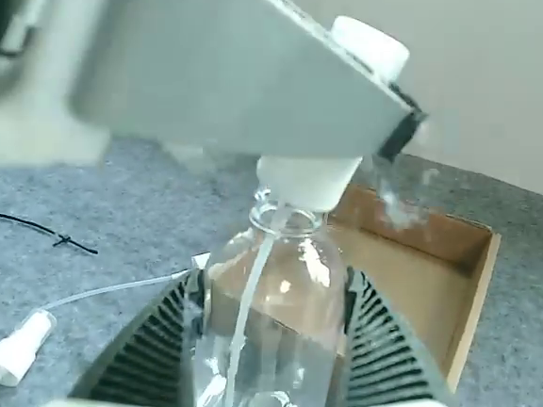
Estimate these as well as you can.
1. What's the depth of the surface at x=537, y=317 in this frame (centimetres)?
29.6 cm
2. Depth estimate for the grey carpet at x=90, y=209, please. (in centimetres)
38.9 cm
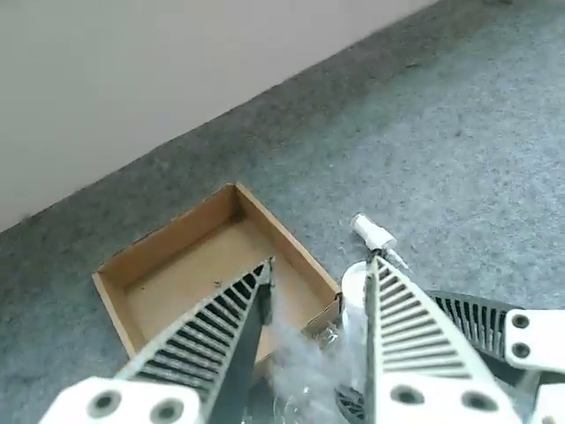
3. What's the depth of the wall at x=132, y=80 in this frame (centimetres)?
42.7 cm
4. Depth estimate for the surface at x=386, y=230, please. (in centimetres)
37.7 cm
